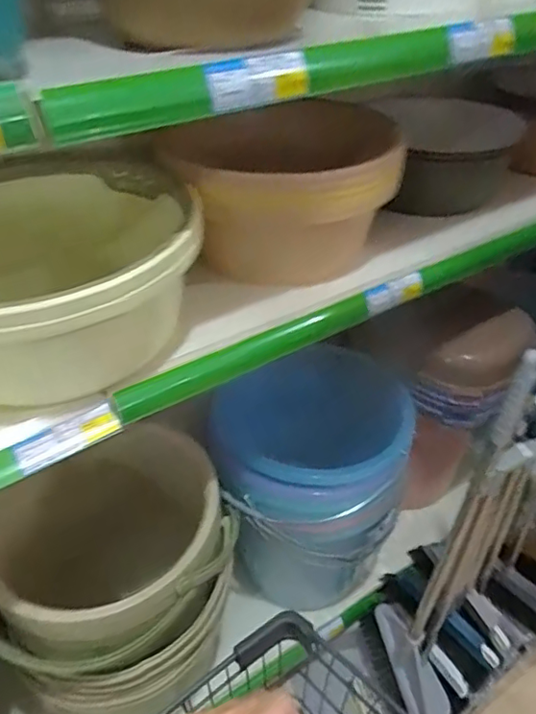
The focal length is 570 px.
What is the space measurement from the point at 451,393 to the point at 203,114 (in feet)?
2.468

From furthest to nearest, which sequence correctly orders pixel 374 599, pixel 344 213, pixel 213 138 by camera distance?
1. pixel 374 599
2. pixel 213 138
3. pixel 344 213

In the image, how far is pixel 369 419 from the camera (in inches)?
49.20

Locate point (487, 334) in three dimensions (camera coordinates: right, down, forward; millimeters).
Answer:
(410, -42, 1060)

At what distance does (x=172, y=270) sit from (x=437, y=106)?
2.105ft

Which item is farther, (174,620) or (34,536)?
(34,536)

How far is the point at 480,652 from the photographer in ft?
3.720

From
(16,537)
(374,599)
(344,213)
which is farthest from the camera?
(374,599)

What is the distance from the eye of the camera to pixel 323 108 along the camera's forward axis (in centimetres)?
84.3

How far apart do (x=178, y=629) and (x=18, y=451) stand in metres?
0.410

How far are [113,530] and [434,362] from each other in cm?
70.1

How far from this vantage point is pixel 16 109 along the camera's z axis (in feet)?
1.410

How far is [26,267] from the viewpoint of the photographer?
2.735ft

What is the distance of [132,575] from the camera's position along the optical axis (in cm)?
111.6

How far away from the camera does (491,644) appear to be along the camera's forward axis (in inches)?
44.40

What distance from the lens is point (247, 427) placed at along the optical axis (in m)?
1.340

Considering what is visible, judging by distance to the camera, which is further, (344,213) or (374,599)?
(374,599)

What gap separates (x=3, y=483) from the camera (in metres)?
0.538

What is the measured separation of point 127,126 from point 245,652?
0.526 metres

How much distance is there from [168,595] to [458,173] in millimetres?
739

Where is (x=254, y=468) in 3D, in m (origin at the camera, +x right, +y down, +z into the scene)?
(-0.023, 0.184, 0.931)

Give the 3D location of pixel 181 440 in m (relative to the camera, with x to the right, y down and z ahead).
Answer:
(-0.168, 0.162, 1.096)

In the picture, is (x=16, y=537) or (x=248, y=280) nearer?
(x=248, y=280)
